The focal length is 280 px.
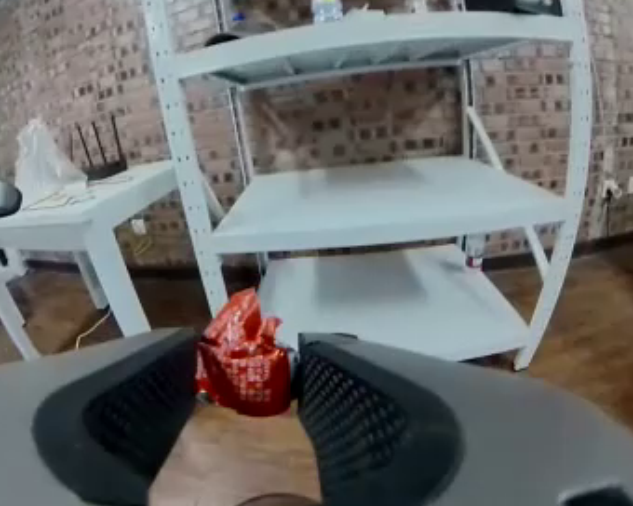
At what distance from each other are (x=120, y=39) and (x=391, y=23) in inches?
54.98

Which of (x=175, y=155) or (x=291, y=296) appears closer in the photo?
(x=175, y=155)

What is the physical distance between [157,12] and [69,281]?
80.30 inches

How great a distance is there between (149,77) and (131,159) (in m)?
0.47

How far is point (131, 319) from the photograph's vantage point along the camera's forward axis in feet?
2.05

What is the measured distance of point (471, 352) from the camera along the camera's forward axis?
852 millimetres

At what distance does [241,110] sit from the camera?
1.04m

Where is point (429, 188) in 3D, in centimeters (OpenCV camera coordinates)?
(33.1, -17.5, 81.2)

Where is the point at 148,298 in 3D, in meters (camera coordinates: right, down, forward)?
(-0.930, 0.293, 1.426)

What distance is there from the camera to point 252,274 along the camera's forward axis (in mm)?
1527

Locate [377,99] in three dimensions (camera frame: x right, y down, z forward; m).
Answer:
(0.278, -0.623, 1.088)

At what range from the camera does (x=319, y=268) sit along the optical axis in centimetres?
128.7

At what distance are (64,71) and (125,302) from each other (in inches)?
61.67

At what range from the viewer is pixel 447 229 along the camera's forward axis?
651 millimetres

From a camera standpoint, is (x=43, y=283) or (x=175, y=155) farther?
(x=43, y=283)

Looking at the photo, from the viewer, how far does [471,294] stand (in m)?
1.04

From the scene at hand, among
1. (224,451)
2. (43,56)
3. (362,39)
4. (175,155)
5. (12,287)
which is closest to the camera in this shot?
(362,39)

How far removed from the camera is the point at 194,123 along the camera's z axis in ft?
3.76

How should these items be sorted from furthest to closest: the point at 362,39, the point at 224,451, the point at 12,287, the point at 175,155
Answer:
the point at 12,287 → the point at 224,451 → the point at 175,155 → the point at 362,39

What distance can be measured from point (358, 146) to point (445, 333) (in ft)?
2.61

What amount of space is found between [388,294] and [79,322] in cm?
156.5

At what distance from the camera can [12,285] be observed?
59.18 inches

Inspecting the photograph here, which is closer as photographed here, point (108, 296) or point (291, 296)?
point (108, 296)
